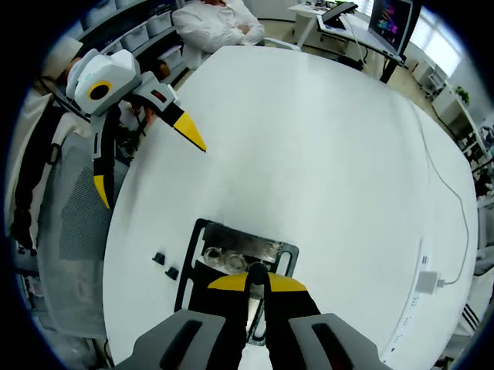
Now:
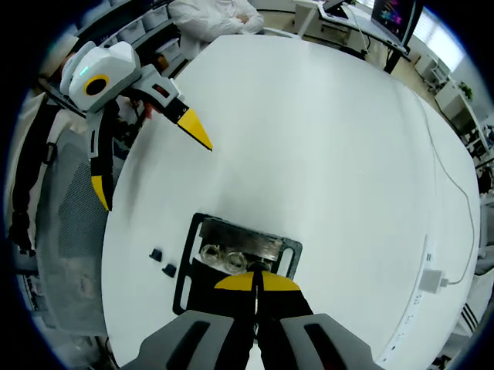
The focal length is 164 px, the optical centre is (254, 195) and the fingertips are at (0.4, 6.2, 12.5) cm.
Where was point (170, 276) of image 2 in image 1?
[172, 279]
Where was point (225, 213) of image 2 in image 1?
[226, 218]
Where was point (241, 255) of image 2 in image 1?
[241, 257]
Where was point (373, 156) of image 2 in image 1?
[367, 163]
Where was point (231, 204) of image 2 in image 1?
[230, 209]
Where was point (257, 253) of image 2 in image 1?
[256, 256]
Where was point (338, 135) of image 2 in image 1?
[333, 144]
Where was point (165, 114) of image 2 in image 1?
[162, 118]
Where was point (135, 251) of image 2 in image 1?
[137, 254]
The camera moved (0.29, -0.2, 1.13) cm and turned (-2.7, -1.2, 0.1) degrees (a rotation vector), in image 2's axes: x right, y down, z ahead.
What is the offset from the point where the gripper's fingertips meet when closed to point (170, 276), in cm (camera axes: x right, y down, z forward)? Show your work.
In image 1: (172, 279)
Lens distortion: too large to triangulate
Depth by eye: about 17.3 cm
Right of the camera: about -10.9 cm
Down from the camera: about 10.5 cm
Offset = (right, down, depth) - fingertips = (-10.9, 10.5, 17.3) - (0.4, 6.2, 12.5) = (-11.3, 4.3, 4.8) cm
Between the fingers? no
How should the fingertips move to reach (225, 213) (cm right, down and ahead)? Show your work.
In image 1: (226, 218)
Lens distortion: small
Corrected for the turn = (226, 218) rotated by (2.7, 1.2, -0.1) degrees = (230, 210)
Shift in x = 230 - 225 = 5 px, too small to triangulate
Depth by eye: about 19.7 cm
Right of the camera = (x - centre x) * depth / focal length = (225 - 254) * 19.7 / 164 = -3.5 cm
Down from the camera = (y - centre y) * depth / focal length = (213 - 195) * 19.7 / 164 = 2.2 cm
Offset = (right, down, depth) - fingertips = (-3.5, 2.2, 19.7) - (0.4, 6.2, 12.5) = (-3.9, -4.0, 7.2) cm
Between the fingers? no
